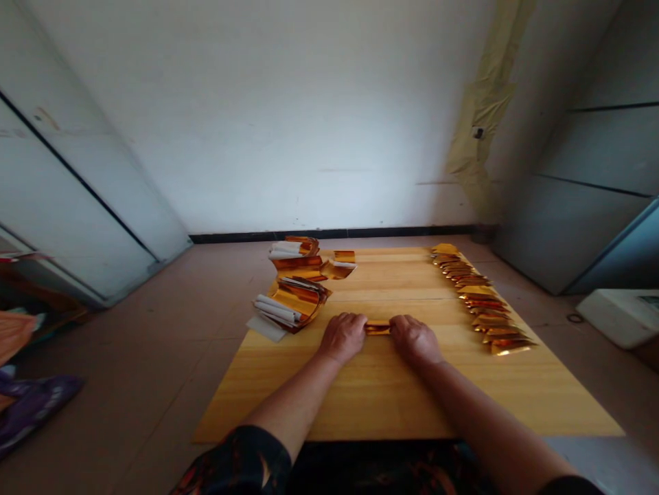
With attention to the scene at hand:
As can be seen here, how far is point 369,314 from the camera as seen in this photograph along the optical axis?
0.505 metres

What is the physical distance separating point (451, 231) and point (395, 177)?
0.828 meters

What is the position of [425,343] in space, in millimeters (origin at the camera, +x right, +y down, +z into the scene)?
(167, 222, 361)

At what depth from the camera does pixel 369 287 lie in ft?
1.877

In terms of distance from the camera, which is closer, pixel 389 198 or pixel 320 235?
pixel 389 198

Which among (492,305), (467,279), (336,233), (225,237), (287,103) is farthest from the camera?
(225,237)

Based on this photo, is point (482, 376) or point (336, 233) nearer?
point (482, 376)

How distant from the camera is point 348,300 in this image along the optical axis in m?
0.548

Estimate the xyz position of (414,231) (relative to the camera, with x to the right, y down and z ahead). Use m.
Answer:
(0.755, -0.188, 1.839)

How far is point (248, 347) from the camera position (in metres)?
0.469

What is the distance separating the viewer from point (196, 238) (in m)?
2.066

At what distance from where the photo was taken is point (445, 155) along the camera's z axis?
1.334m

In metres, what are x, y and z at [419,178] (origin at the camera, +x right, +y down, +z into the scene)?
(0.627, -0.641, 1.432)

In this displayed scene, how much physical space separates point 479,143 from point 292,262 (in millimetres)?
1497

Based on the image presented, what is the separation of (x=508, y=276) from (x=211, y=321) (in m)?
1.746

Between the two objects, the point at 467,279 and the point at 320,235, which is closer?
the point at 467,279

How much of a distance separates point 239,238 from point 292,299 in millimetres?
1735

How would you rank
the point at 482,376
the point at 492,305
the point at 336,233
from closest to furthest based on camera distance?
the point at 482,376, the point at 492,305, the point at 336,233

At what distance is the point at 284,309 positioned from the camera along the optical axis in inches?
18.08

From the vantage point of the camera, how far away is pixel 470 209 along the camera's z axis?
1.550 metres

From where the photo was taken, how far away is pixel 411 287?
0.552m

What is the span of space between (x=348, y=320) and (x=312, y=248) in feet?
1.202

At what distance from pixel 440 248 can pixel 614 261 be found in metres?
0.950
